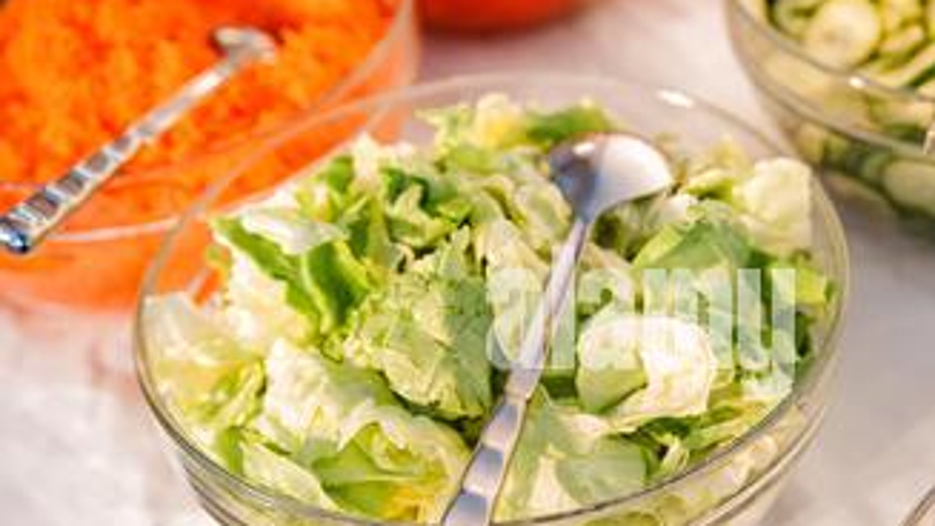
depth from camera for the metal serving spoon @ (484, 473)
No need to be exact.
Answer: 76 cm
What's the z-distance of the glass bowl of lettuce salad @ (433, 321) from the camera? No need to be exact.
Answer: 80 cm
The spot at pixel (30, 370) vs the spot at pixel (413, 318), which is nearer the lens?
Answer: The spot at pixel (413, 318)
